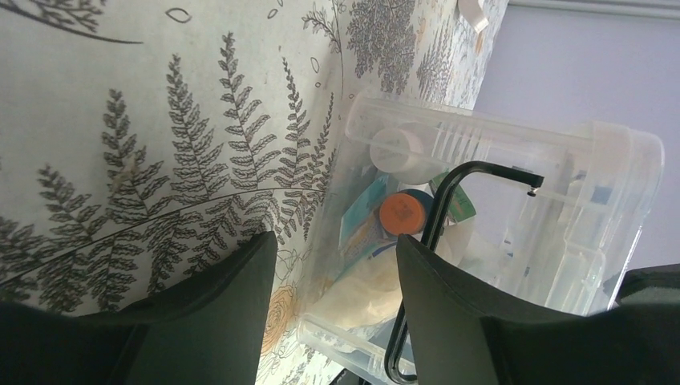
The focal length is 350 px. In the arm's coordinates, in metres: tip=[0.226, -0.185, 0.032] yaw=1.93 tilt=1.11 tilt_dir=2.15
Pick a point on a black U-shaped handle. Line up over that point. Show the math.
Black U-shaped handle: at (475, 166)
Where the gripper would land: (283, 219)
Error right in the picture ≈ 0.030 m
Error up in the picture ≈ 0.034 m
Picture right, in the arm's axes = (cos(yaw), sin(yaw)) = (cos(1.93), sin(1.93)) = (-0.352, 0.936)
Picture up, in the arm's axes = (-sin(yaw), cos(yaw)) = (-0.936, -0.352)
Move = error right * picture right + error up * picture up = 0.030 * (-0.352, 0.936) + 0.034 * (-0.936, -0.352) = (-0.042, 0.016) m
Target = tip + move = (0.226, -0.185) + (-0.042, 0.016) = (0.184, -0.169) m
Length of the move = sqrt((-0.042)^2 + 0.016^2) = 0.045 m
Lined up before the move (within 0.02 m)? 0.045 >= 0.02, so no
